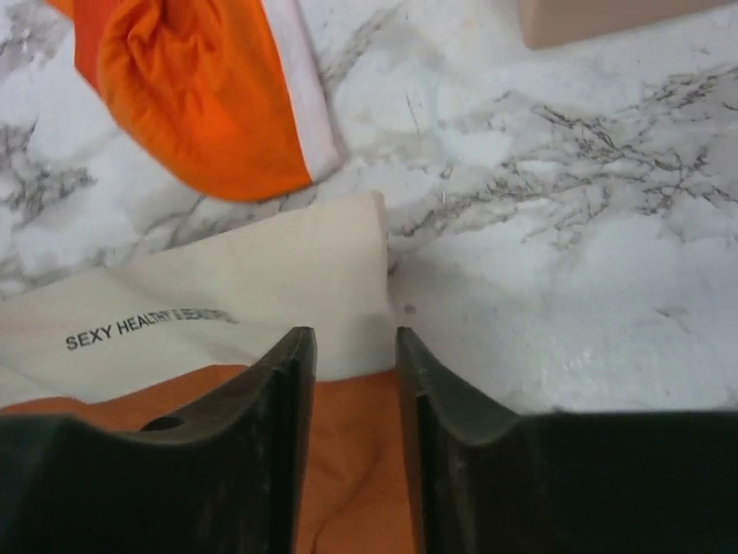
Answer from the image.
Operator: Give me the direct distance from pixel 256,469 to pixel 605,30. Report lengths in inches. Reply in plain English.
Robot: Roughly 9.1 in.
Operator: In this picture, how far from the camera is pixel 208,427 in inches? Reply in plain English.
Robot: The depth is 2.8 in.
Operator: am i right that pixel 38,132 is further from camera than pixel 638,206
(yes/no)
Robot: Yes.
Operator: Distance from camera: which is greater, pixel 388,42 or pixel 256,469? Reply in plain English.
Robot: Pixel 388,42 is further.
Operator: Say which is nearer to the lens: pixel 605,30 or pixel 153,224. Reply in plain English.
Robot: Closer: pixel 605,30
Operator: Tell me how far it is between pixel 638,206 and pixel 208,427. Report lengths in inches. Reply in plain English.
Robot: Roughly 8.4 in in a straight line.
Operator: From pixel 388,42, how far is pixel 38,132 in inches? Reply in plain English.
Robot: Close to 9.0 in.
